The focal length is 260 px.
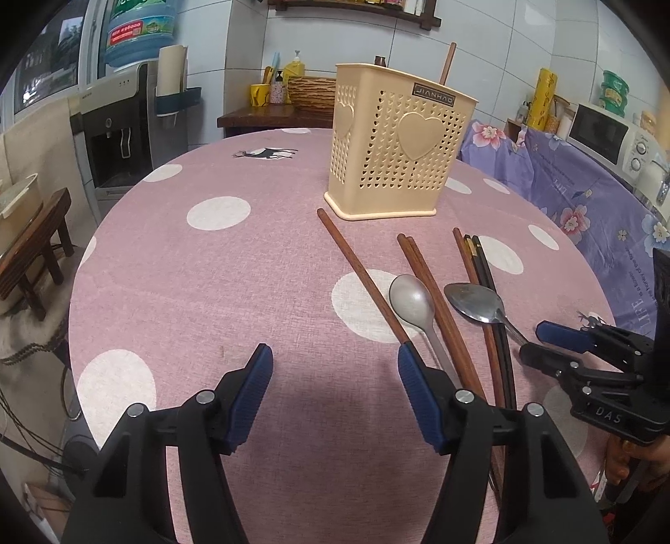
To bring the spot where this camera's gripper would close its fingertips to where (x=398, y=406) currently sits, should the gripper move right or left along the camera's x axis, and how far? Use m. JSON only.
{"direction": "right", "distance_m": 0.035}

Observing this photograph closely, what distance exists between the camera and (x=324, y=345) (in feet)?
0.498

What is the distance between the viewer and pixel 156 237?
20.3 cm

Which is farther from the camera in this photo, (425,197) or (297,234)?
(425,197)

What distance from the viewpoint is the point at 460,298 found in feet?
0.612

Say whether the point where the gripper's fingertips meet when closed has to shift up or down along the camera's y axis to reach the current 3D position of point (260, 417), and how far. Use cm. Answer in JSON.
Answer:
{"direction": "down", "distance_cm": 3.6}

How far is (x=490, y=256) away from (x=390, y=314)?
0.166 metres

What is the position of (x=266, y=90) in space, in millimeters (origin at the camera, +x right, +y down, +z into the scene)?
(-294, -808, 838)

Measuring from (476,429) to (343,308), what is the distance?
0.414 feet

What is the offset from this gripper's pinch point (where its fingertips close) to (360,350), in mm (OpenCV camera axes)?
(15, 7, 22)

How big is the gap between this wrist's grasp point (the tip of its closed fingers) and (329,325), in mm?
33

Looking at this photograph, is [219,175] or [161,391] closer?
[161,391]

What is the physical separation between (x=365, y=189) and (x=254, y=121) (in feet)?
2.274

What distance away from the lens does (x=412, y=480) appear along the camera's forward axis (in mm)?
97

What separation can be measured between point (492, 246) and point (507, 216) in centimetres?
14.6

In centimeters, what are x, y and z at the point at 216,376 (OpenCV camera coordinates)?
(-6.7, 5.4, 12.6)

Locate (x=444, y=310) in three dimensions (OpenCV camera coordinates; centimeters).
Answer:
(8.0, 2.2, 17.8)

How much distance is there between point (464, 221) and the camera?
0.300 meters

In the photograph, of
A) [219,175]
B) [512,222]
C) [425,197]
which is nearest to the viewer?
[425,197]

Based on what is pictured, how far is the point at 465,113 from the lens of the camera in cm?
19.7

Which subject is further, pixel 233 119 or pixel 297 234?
pixel 233 119

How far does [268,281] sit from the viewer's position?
0.183 metres

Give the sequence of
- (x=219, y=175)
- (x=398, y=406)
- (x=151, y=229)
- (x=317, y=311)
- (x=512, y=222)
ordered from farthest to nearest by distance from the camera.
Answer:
(x=512, y=222) → (x=219, y=175) → (x=151, y=229) → (x=317, y=311) → (x=398, y=406)

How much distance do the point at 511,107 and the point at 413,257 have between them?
1420mm

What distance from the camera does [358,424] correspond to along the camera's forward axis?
11.9cm

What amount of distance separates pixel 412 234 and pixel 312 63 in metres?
1.145

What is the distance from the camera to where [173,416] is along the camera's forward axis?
0.217 feet
